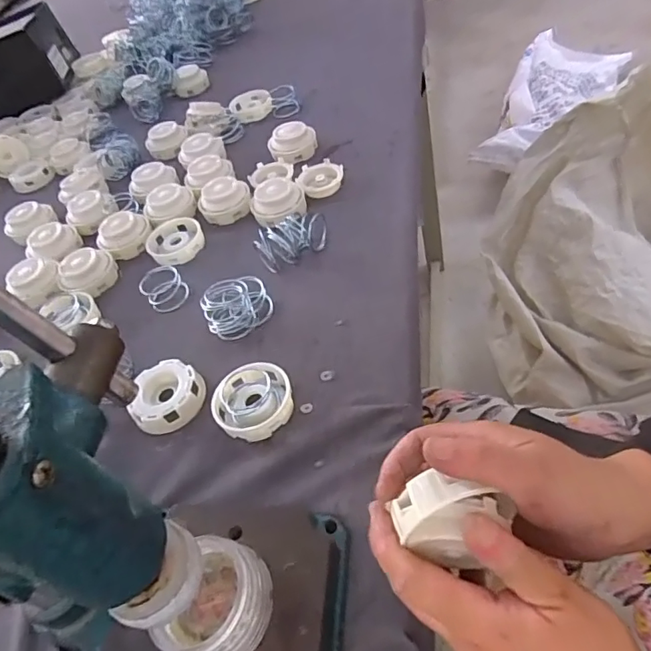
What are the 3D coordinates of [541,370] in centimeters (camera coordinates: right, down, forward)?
(34.1, 6.8, 81.3)

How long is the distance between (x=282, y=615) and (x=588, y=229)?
0.680m

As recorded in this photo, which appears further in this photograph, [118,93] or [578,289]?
[118,93]

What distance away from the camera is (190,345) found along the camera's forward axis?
50.6 centimetres

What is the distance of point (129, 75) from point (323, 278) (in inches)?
28.16

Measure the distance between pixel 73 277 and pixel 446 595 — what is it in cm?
50.9

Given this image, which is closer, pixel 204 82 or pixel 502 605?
pixel 502 605

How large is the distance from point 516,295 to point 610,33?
79.17 inches

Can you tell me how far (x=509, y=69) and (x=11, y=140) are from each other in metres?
2.063

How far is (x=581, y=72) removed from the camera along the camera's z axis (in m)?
1.813

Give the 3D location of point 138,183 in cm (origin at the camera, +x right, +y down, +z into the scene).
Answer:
(-25.6, -19.6, 68.6)

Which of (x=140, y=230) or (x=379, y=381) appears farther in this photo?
(x=140, y=230)

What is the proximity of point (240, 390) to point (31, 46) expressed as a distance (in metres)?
0.838

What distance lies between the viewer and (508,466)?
0.247 m

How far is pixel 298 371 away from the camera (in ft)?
1.505

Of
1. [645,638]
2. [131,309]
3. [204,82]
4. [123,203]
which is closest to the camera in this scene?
[645,638]

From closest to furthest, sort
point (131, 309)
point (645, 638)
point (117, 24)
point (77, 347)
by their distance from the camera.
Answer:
point (77, 347), point (645, 638), point (131, 309), point (117, 24)

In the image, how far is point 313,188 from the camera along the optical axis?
2.027 feet

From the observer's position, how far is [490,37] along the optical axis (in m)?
2.348

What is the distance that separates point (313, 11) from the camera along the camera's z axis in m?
1.133

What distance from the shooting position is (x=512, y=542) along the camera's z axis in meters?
0.238

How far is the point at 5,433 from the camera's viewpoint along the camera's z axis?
0.168 meters

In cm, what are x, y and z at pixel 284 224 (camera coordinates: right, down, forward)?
(-4.4, -10.9, 53.6)
